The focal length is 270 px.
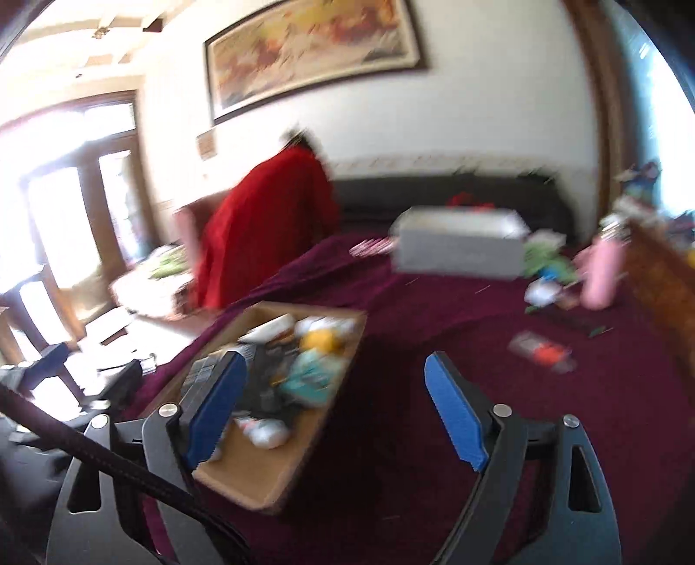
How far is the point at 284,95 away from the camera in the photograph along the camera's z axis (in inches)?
63.91

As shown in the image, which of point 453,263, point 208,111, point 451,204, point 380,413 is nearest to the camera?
point 380,413

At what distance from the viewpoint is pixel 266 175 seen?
931mm

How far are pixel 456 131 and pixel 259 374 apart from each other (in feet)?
5.73

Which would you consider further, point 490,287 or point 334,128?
point 334,128

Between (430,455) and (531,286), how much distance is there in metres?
0.41

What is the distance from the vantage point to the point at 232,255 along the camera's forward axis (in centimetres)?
90.8

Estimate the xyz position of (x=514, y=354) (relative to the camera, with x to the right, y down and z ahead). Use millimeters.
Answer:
(255, 96, 308)

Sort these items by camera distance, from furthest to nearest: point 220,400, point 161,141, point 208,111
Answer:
point 161,141 → point 208,111 → point 220,400

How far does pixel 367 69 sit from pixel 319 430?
1936 millimetres

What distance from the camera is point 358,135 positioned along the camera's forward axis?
161.3cm

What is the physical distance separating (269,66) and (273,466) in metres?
2.33

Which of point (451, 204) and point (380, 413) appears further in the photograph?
point (451, 204)

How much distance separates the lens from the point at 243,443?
9.86 inches

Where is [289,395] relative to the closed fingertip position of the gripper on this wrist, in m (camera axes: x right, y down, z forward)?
(-0.050, 0.086, 0.152)

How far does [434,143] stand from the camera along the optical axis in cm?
145.5

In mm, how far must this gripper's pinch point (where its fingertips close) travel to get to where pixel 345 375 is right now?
217

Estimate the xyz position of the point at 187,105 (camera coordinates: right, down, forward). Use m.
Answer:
(-1.455, -1.797, 1.929)

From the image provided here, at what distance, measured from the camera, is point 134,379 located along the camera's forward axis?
10.2 cm

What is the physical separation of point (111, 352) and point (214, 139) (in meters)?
1.95

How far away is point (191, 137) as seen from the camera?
208.7 cm

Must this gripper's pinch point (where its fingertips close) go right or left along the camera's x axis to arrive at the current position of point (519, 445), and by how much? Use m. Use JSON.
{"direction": "right", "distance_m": 0.051}

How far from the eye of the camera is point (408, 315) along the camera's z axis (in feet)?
1.42

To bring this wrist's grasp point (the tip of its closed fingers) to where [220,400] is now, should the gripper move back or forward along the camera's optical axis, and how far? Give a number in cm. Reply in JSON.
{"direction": "back", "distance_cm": 4.3}

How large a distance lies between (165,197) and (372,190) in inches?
98.40

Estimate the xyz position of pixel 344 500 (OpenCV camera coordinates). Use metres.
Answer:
(0.010, 0.196, 0.189)

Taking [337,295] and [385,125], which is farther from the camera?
[385,125]
